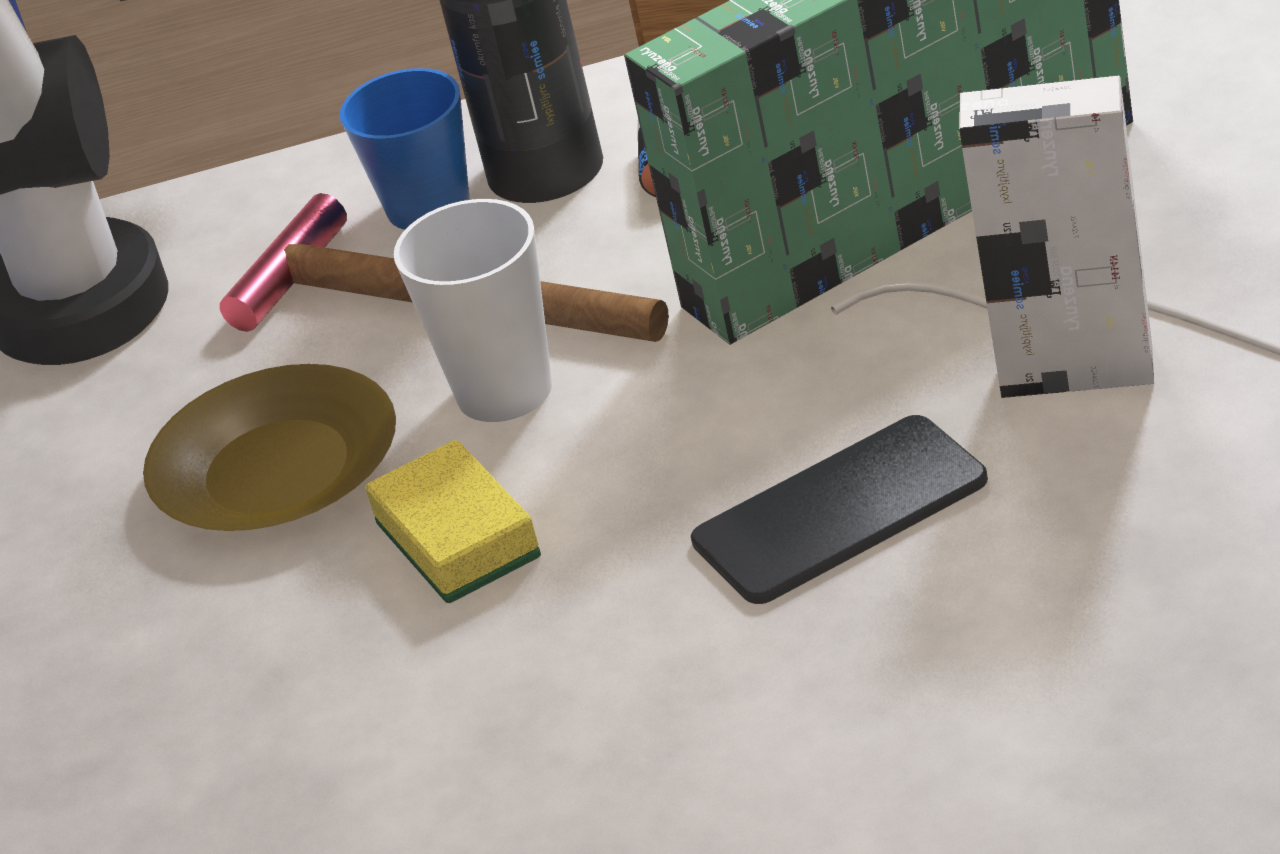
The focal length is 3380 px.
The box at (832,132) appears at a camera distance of 1.9 m.
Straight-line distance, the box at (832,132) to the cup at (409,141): 0.3 m.
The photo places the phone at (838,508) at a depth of 1.8 m.
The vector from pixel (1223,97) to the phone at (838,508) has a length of 0.4 m.
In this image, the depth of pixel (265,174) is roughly 2.2 m.
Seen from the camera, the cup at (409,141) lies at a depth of 2.1 m.
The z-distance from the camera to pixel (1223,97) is 2.1 m.
